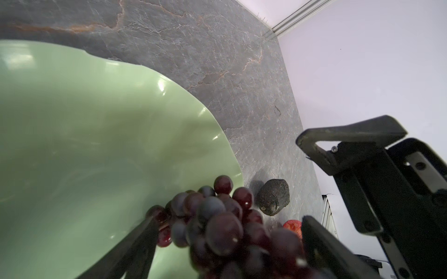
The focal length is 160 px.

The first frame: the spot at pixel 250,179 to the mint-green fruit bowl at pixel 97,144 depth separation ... 17.3 centimetres
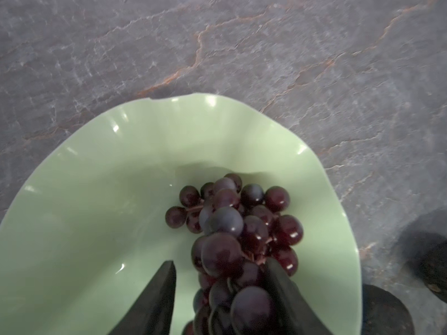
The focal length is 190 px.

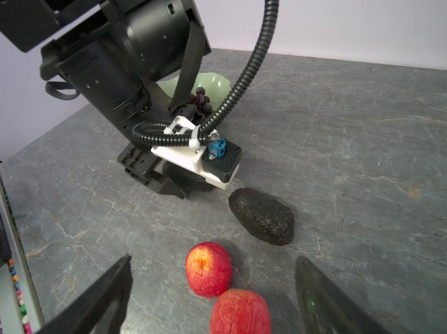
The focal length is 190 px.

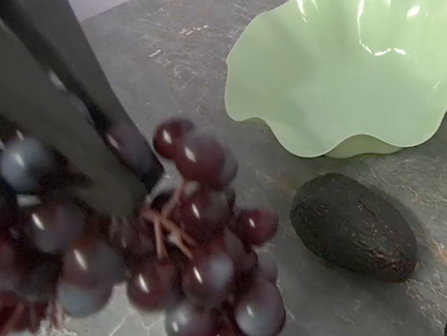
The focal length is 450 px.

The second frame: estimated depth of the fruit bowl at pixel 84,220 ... 13.4 centimetres
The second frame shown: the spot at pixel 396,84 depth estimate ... 24.8 centimetres
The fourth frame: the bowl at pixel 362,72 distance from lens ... 41.8 centimetres
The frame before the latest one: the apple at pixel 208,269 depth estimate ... 19.6 centimetres
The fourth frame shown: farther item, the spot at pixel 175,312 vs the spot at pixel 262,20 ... The spot at pixel 262,20
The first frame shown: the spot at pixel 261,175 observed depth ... 32.9 centimetres
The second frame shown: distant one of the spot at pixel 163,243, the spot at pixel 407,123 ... The spot at pixel 407,123
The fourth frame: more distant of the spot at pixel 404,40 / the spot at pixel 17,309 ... The spot at pixel 404,40
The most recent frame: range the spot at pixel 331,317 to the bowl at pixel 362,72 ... 23.0 centimetres
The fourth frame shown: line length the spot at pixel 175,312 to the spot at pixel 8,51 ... 9.8 centimetres
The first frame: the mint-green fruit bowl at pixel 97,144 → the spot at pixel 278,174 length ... 36.4 centimetres
